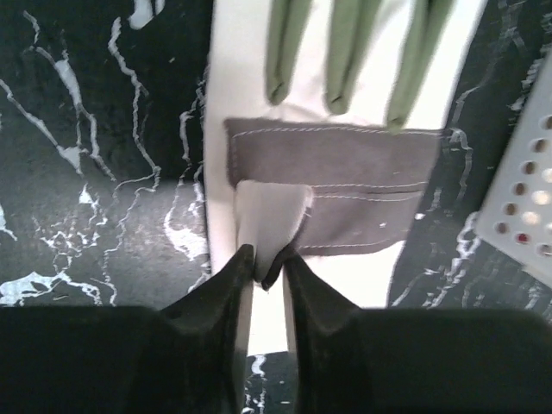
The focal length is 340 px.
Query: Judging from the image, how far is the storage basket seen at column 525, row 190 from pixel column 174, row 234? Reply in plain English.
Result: The storage basket seen at column 525, row 190 and pixel column 174, row 234 sit about 8.9 inches from each other.
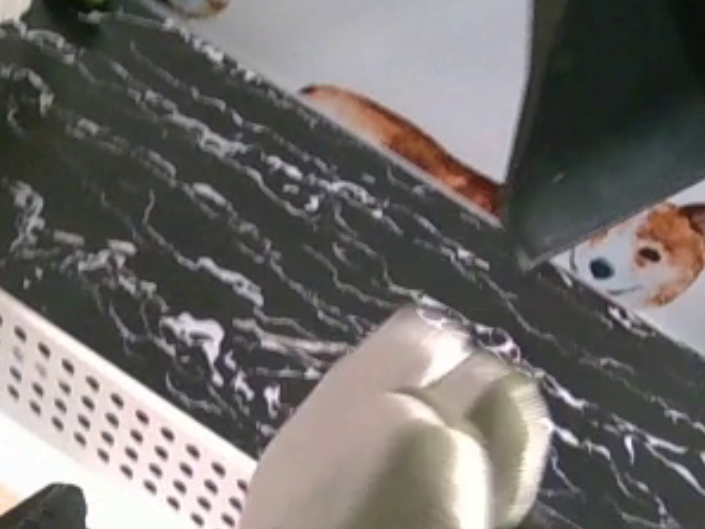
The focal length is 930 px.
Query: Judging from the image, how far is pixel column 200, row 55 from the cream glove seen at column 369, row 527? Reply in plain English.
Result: Pixel column 200, row 55 and the cream glove seen at column 369, row 527 sit about 28.5 inches from each other.
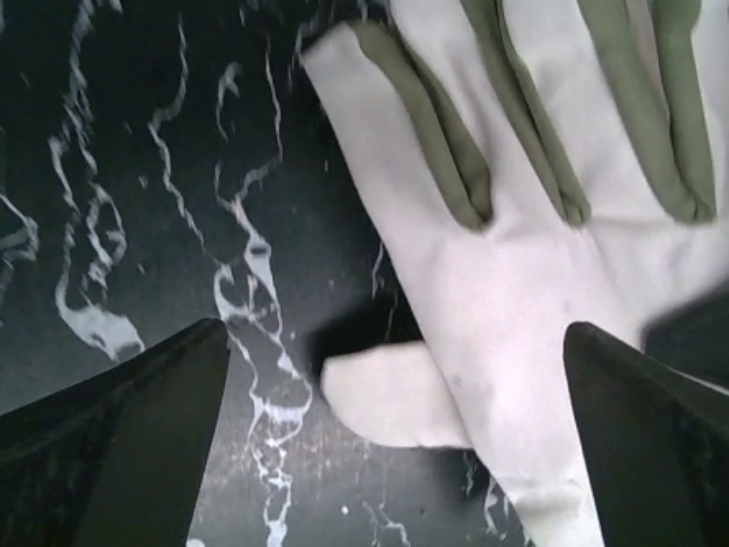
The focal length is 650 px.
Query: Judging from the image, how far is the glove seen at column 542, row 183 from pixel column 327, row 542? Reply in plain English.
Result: The glove seen at column 542, row 183 and pixel column 327, row 542 sit about 7.2 inches from each other.
